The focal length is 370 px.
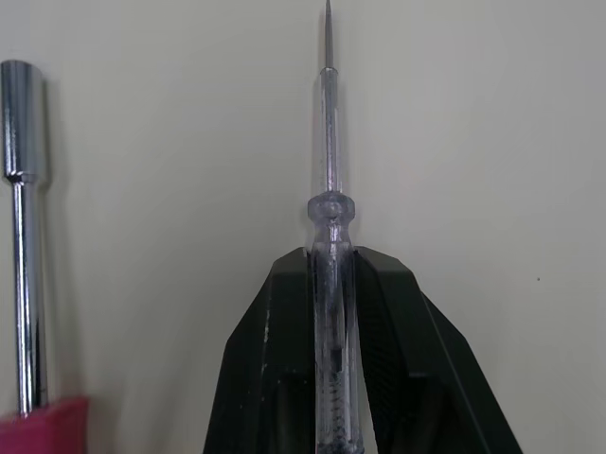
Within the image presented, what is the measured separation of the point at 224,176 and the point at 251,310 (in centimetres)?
4.3

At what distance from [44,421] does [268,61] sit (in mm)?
105

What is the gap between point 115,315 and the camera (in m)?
0.093

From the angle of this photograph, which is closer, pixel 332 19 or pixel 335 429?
pixel 335 429

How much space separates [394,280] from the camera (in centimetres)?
7.4

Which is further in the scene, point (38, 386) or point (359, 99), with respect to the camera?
point (359, 99)

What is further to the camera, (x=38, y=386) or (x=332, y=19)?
(x=332, y=19)

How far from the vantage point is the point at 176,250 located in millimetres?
97

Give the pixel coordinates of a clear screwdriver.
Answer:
[329,170]

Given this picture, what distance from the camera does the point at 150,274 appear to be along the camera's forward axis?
9.6cm

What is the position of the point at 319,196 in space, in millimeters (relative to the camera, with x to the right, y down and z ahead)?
(4, -9, 99)

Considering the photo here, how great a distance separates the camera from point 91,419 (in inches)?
3.63

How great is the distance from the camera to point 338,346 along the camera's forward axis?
0.298 feet

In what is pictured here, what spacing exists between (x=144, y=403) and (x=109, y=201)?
0.052 m

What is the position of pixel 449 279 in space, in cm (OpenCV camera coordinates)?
(4.0, 1.4, 10.1)

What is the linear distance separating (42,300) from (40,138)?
4.3cm

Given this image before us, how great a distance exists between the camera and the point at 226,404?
2.27 inches

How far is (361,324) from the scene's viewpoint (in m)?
0.088
